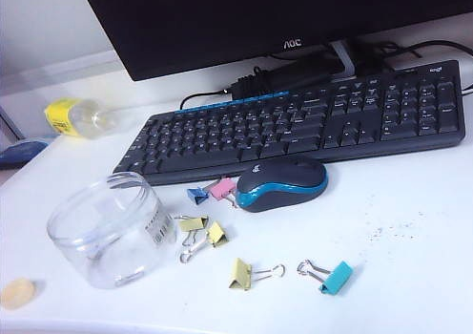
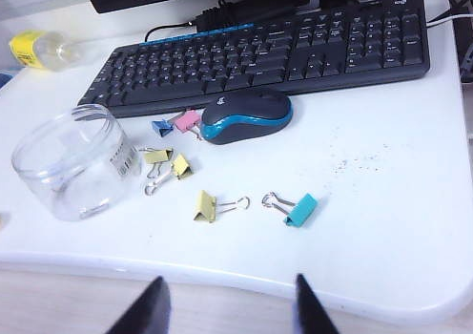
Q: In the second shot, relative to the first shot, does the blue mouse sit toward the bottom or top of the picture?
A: Top.
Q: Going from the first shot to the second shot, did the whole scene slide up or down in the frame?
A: Up.
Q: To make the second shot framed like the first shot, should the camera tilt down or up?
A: Up.
